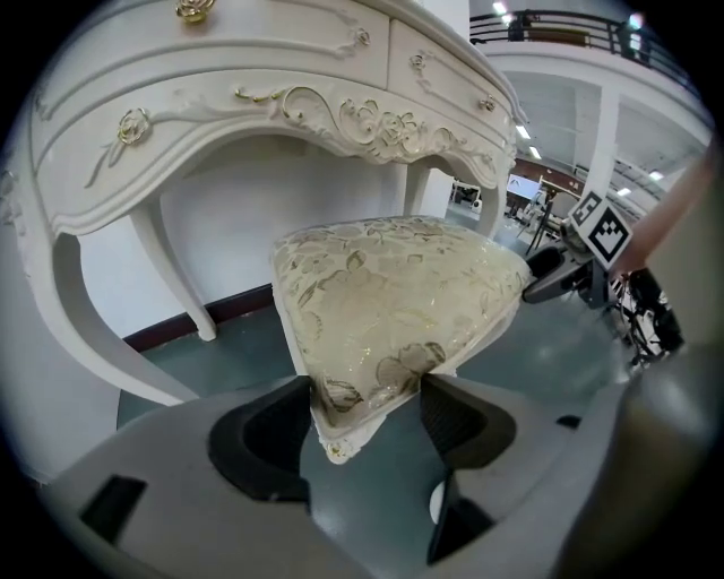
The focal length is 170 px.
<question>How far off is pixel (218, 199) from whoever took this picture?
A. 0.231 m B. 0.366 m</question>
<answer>B.</answer>
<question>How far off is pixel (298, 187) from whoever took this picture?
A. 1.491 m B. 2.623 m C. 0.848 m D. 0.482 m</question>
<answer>D.</answer>
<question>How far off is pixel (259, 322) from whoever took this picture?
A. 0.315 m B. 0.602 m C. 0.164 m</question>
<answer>B.</answer>
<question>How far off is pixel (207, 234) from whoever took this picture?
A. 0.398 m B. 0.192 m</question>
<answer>A.</answer>
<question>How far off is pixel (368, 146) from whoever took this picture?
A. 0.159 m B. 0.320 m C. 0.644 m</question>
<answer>A.</answer>
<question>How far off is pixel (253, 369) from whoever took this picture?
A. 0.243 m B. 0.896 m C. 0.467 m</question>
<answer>C.</answer>
